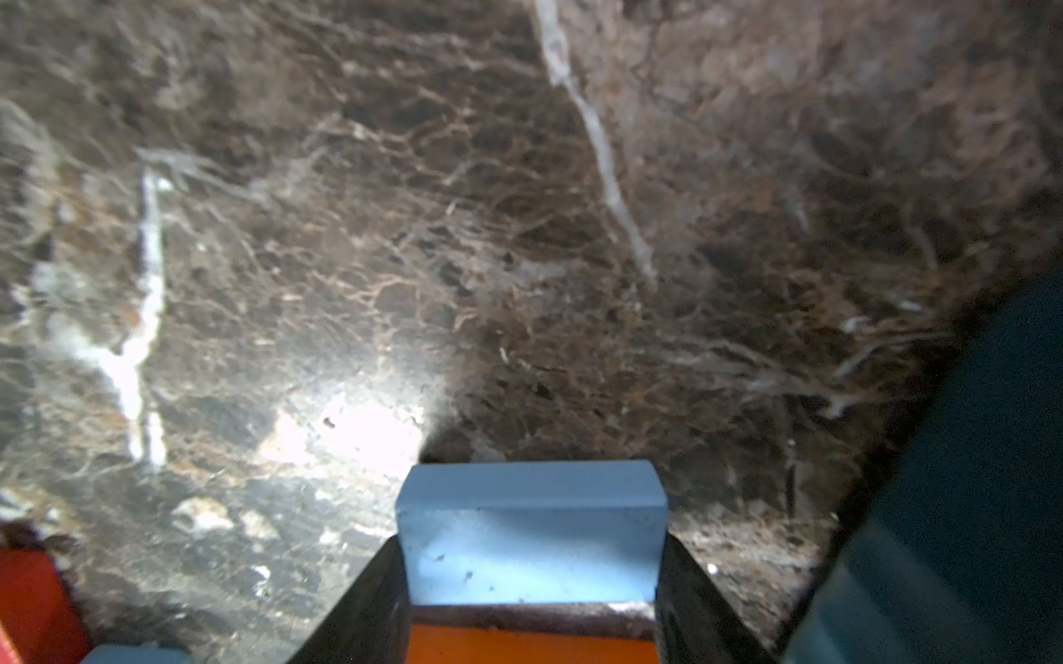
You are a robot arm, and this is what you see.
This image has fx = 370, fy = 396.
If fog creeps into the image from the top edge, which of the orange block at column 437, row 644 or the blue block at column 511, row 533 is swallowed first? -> The blue block
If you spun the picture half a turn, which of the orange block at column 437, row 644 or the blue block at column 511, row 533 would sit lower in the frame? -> The blue block
